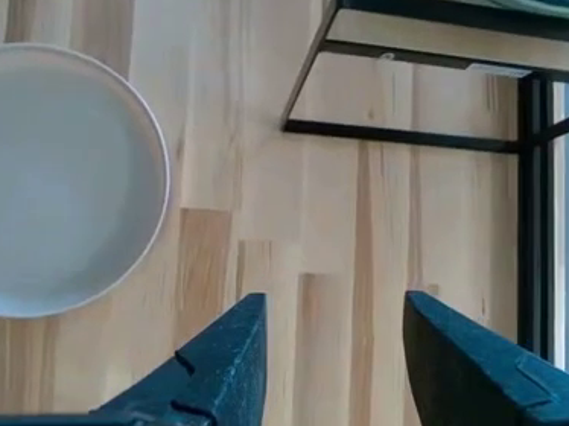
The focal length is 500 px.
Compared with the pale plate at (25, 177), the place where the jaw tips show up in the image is lower.
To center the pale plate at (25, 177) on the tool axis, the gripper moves 20.0 centimetres left and 3.2 centimetres down.
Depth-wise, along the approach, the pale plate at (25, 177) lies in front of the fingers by 24.2 centimetres.
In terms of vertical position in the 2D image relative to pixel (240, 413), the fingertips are further up.
